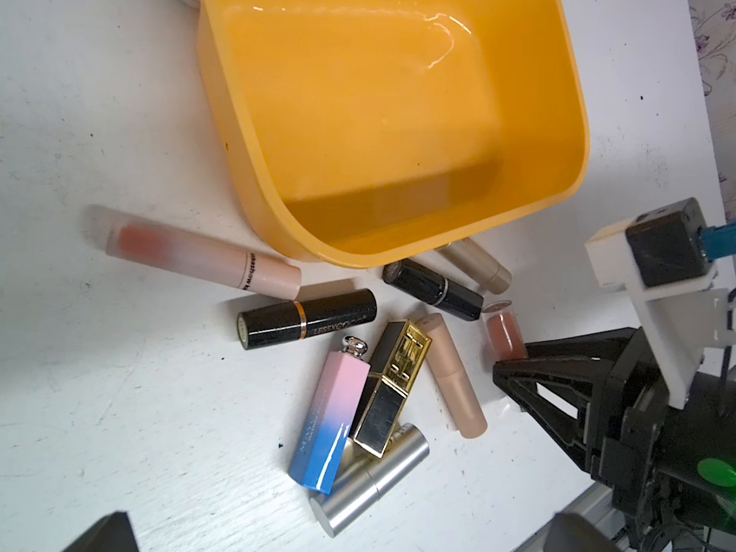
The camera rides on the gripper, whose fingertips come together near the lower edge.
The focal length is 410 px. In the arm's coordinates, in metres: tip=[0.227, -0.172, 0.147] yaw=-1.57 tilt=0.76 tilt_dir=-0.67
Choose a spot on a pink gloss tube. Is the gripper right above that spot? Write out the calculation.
Pink gloss tube: pixel (161, 247)
Where the gripper would land: (218, 432)
Error right in the image ≈ -0.032 m
Error up in the image ≈ 0.084 m
Image right, in the arm's axes = (cos(yaw), sin(yaw)) = (cos(-1.57), sin(-1.57)) = (0.001, -1.000)
Image up, in the arm's axes = (-sin(yaw), cos(yaw)) = (1.000, 0.001)
Move = error right * image right + error up * image up = -0.032 * (0.001, -1.000) + 0.084 * (1.000, 0.001) = (0.084, 0.032) m
New position = tip + move = (0.227, -0.172) + (0.084, 0.032) = (0.311, -0.140) m
Length of the move = sqrt(0.084^2 + 0.032^2) = 0.090 m
Lined up (within 0.02 m)? 0.090 >= 0.02, so no
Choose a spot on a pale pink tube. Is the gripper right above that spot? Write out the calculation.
Pale pink tube: pixel (444, 361)
Where the gripper would land: (218, 432)
Error right in the image ≈ 0.140 m
Error up in the image ≈ 0.032 m
Image right, in the arm's axes = (cos(yaw), sin(yaw)) = (cos(-1.57), sin(-1.57)) = (0.001, -1.000)
Image up, in the arm's axes = (-sin(yaw), cos(yaw)) = (1.000, 0.001)
Move = error right * image right + error up * image up = 0.140 * (0.001, -1.000) + 0.032 * (1.000, 0.001) = (0.032, -0.140) m
New position = tip + move = (0.227, -0.172) + (0.032, -0.140) = (0.259, -0.312) m
Length of the move = sqrt(0.032^2 + (-0.140)^2) = 0.144 m
Lined up (within 0.02 m)? 0.144 >= 0.02, so no
